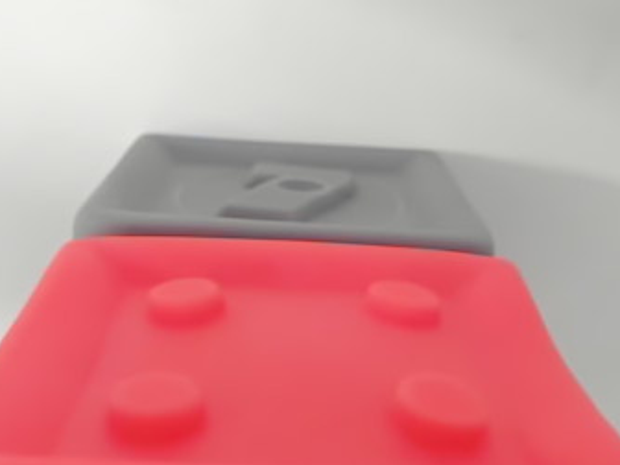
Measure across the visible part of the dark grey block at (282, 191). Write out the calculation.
Real span ≈ 5.7 cm
Edges: (102, 184), (465, 200)
Span in the image = √((465 − 102)² + (200 − 184)²) = 363 px
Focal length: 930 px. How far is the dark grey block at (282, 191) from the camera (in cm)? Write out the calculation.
Depth = focal length × real span / span in the image = 930 × 5.7 / 363 = 14.6 cm
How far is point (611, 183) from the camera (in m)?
0.171
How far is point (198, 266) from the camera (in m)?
0.101
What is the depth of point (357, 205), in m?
0.143
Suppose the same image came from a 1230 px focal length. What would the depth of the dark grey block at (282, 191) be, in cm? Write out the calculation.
Depth = focal length × real span / span in the image = 1230 × 5.7 / 363 = 19.3 cm
